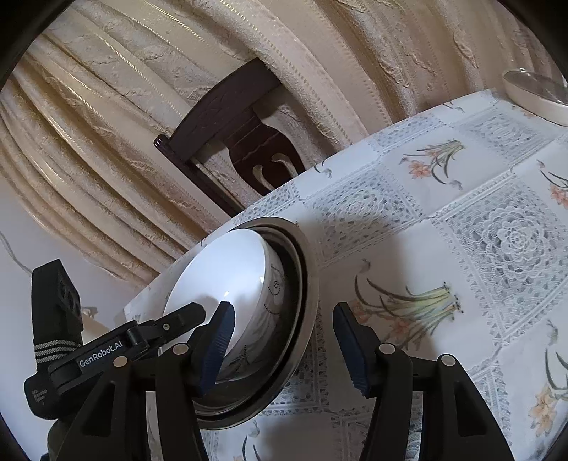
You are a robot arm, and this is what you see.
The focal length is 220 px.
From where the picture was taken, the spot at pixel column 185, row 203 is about 63.4 cm away.
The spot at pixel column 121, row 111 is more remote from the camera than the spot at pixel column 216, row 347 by 29.6 cm.
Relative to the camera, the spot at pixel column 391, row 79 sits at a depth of 31.9 cm.
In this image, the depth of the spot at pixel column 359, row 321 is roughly 12.9 cm.
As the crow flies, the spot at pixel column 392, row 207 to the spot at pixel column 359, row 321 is 9.8 cm.
